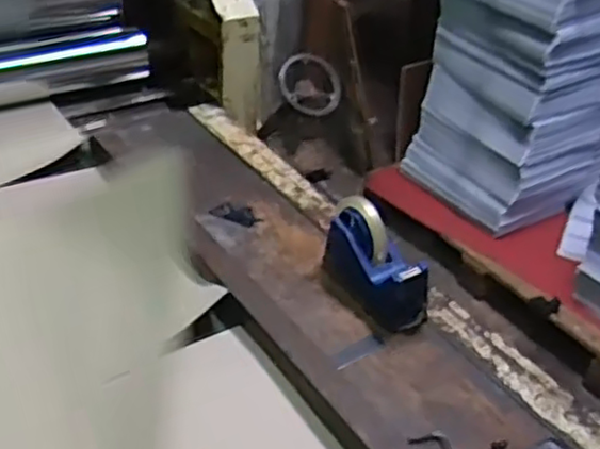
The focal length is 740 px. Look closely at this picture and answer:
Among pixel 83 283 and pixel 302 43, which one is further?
pixel 302 43

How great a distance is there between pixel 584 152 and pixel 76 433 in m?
1.98

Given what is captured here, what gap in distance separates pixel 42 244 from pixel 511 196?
5.013 feet

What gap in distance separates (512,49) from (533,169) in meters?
0.36

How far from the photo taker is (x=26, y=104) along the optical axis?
1363 millimetres

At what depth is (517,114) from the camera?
84.51 inches

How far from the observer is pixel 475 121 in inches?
90.31

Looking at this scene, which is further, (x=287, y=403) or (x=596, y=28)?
(x=596, y=28)

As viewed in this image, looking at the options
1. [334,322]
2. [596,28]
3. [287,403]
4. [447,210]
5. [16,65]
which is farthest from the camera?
[447,210]

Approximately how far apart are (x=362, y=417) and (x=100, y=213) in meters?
0.53

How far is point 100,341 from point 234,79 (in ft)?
2.11

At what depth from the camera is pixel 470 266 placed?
2.19 m

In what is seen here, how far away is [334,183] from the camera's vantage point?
8.783ft

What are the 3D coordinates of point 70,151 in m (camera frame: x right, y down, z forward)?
(-0.382, -0.122, 1.234)

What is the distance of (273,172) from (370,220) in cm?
33.0

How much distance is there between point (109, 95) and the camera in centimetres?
142.7

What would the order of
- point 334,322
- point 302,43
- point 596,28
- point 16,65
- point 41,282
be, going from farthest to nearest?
point 302,43 → point 596,28 → point 16,65 → point 41,282 → point 334,322

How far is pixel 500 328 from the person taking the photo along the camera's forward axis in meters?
2.25

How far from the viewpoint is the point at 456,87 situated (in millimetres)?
2342

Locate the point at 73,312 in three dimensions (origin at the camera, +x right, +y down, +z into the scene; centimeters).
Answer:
(-31.3, 12.1, 101.9)

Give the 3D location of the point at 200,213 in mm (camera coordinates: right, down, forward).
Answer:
(-148, -17, 1107)

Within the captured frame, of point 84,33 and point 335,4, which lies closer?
point 84,33

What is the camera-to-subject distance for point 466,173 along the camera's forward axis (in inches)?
92.24
